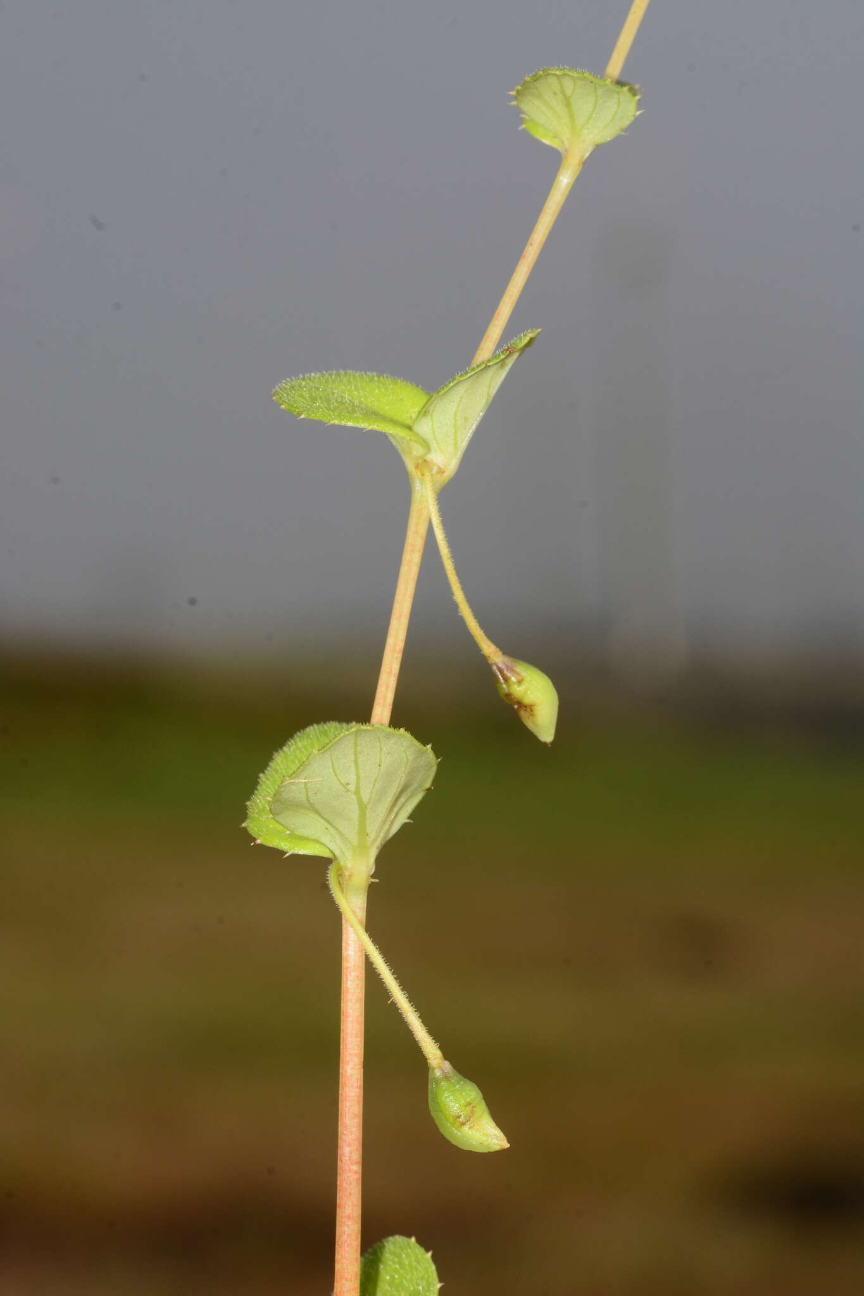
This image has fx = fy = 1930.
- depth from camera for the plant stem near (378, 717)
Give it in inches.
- 4.7 inches
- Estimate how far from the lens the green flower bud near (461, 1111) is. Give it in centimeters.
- 11.0 centimeters
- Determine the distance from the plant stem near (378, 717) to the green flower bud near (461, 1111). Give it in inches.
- 1.0 inches
